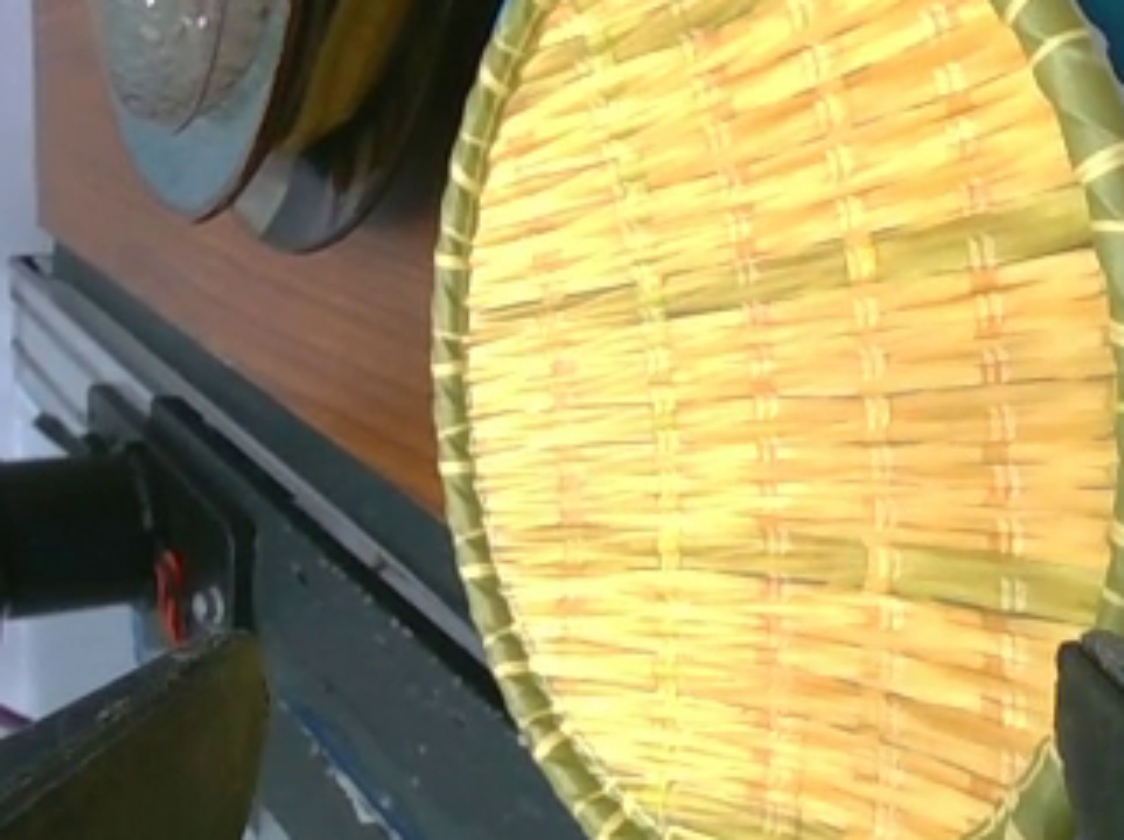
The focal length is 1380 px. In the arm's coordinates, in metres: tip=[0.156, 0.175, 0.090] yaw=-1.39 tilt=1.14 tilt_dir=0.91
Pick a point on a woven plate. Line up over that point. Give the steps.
Woven plate: pixel (814, 362)
Spot straight below the gripper: (1008, 592)
Gap right in the image ≈ -0.046 m
Gap up in the image ≈ 0.029 m
Image right, in the arm's axes = (cos(yaw), sin(yaw)) = (cos(-1.39), sin(-1.39)) = (0.180, -0.984)
Image up, in the arm's axes = (-sin(yaw), cos(yaw)) = (0.984, 0.180)
Move = gap right × image right + gap up × image up = -0.046 × (0.180, -0.984) + 0.029 × (0.984, 0.180) = (0.020, 0.050) m
Goal = tip + move = (0.156, 0.175) + (0.020, 0.050) = (0.176, 0.225) m
Length of the move = √(0.020² + 0.050²) = 0.054 m
Lined up to begin with (within 0.02 m)? 0.054 ≥ 0.02, so no
